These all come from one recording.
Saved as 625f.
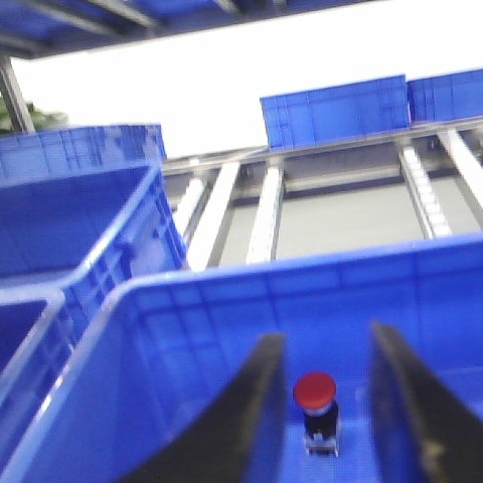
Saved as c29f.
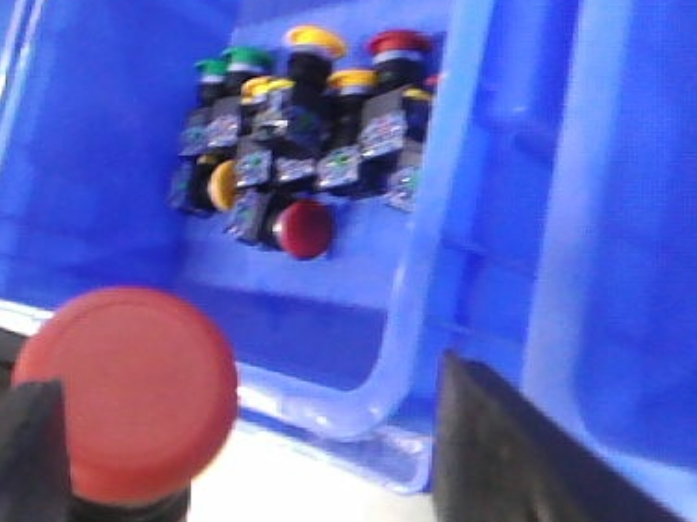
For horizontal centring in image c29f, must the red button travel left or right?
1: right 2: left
1

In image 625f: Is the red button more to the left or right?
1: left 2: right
2

